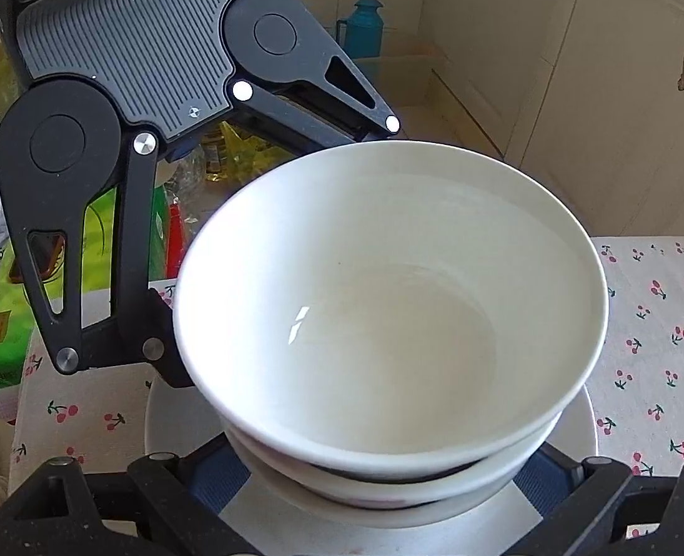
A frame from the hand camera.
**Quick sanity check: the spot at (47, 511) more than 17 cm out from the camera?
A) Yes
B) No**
B

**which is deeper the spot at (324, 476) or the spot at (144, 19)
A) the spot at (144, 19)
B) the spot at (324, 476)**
A

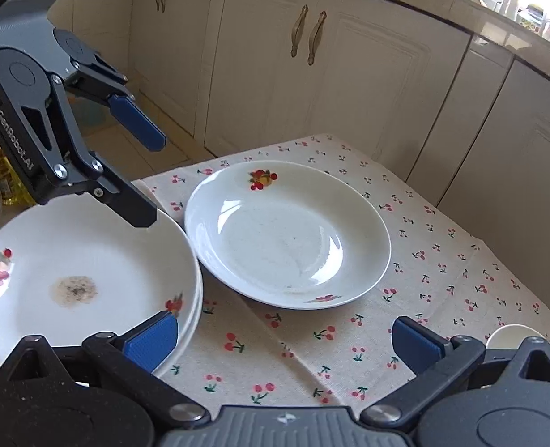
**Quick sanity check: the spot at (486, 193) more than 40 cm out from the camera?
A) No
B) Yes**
B

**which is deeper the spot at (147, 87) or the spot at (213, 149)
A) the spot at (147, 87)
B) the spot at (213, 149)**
A

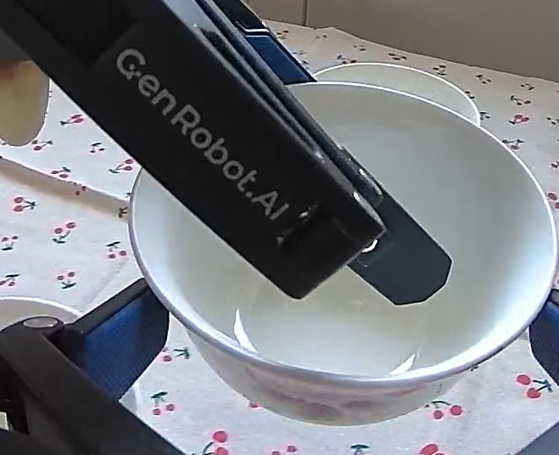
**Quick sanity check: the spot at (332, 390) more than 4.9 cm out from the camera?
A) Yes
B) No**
A

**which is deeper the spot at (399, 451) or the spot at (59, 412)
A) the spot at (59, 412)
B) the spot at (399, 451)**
B

